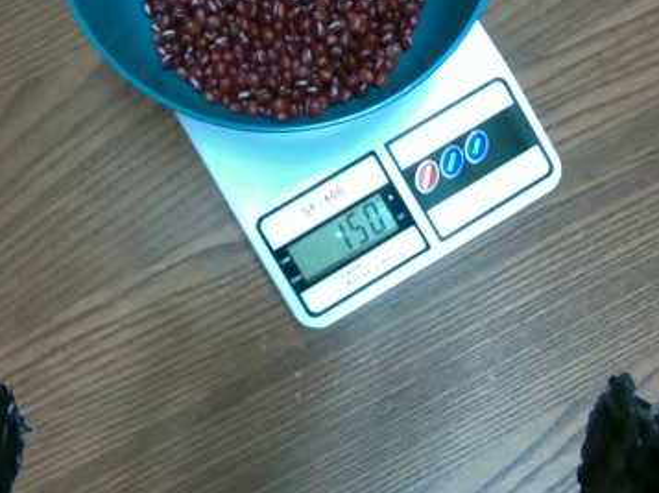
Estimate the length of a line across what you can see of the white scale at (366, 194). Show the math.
Actual size ≈ 15.1 cm
Edges: (243, 227), (510, 73)
Size in the image = √((510 - 243)² + (227 - 73)²) = 308 px
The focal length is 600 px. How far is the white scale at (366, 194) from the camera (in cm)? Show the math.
Distance from the camera = focal length × actual size / size in the image = 600 × 15.1 / 308 = 29.4 cm
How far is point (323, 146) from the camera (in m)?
0.29
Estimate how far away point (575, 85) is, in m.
0.32
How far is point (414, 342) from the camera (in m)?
0.30
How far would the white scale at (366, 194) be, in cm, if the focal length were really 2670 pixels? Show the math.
Distance from the camera = focal length × actual size / size in the image = 2670 × 15.1 / 308 = 130.9 cm
